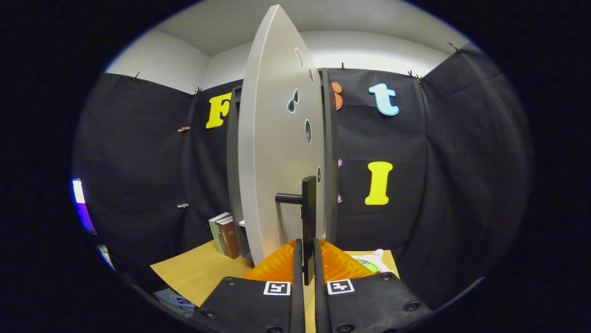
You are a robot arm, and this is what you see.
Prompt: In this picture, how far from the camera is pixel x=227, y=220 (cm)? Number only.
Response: 72.6

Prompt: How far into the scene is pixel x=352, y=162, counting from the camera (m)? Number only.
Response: 0.917

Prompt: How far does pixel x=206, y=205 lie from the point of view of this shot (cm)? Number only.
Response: 107.5

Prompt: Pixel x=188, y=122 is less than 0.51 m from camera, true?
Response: No

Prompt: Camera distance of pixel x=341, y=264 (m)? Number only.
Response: 0.087

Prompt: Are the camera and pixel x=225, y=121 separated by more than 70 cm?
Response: Yes

